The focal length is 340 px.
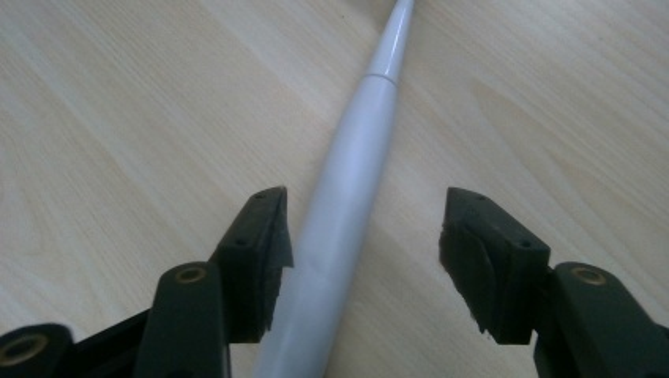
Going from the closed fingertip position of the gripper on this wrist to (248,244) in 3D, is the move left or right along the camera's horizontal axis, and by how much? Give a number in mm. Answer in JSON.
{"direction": "left", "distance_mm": 26}

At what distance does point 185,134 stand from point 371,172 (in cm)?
8.9

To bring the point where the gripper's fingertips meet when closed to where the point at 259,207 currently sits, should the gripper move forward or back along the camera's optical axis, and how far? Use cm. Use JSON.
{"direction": "back", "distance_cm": 2.5}

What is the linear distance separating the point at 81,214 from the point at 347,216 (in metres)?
0.120

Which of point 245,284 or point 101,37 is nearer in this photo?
point 245,284

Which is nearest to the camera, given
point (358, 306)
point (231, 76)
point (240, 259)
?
point (240, 259)

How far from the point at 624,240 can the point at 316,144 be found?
0.466 ft

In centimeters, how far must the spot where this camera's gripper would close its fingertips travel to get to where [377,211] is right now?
4.1

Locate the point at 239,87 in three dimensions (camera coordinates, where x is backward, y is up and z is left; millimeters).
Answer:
(-165, 49, 46)

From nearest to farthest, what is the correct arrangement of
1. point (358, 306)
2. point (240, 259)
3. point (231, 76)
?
point (240, 259)
point (358, 306)
point (231, 76)

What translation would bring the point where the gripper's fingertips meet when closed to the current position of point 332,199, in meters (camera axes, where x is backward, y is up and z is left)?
(-0.024, 0.002, 0.010)

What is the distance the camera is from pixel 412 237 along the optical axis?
0.491ft

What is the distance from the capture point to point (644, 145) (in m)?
0.157

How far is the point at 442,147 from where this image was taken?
0.158m

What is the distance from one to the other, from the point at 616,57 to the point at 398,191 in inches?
5.02

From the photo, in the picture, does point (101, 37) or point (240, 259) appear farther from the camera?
point (101, 37)

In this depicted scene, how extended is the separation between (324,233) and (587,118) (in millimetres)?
136

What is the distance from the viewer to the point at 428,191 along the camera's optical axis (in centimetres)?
15.4

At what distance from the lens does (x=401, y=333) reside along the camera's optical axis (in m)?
0.142

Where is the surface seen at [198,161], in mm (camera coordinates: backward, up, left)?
(-157, 13, 62)

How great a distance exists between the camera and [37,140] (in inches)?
6.31

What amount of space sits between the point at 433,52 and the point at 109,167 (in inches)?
6.40

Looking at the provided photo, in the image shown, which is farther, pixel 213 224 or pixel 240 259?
pixel 213 224

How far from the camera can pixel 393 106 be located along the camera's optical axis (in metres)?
0.156

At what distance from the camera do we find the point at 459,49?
0.167 meters

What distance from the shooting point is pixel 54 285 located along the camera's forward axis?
14.7 centimetres

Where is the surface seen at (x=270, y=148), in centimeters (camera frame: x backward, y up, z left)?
(-15.8, 1.8, 2.9)
